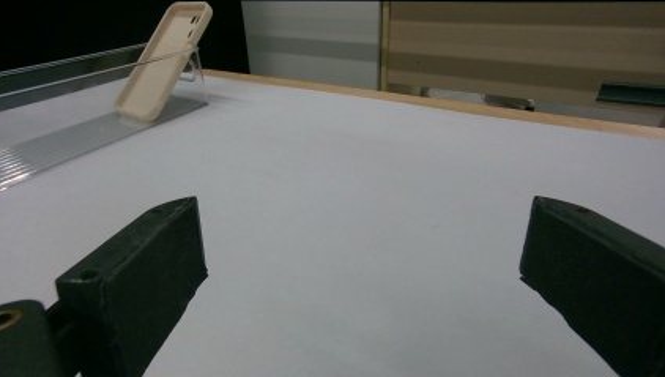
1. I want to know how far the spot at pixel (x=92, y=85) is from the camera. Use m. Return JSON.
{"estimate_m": 0.344}
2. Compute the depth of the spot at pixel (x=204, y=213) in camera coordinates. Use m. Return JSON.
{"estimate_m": 0.255}
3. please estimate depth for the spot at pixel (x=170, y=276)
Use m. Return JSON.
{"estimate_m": 0.075}
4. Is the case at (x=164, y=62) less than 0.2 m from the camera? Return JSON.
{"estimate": false}
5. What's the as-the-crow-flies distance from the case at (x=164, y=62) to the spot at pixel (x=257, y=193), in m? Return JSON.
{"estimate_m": 0.237}
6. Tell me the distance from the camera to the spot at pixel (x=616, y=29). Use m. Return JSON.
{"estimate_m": 1.068}
